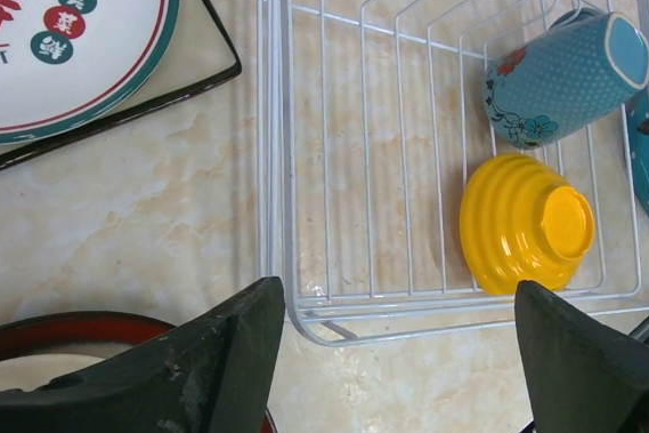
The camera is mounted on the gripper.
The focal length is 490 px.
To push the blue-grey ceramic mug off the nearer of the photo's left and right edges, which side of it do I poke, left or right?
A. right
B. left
B
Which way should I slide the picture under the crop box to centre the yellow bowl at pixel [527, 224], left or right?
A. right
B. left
B
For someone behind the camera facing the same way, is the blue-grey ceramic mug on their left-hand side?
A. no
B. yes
A
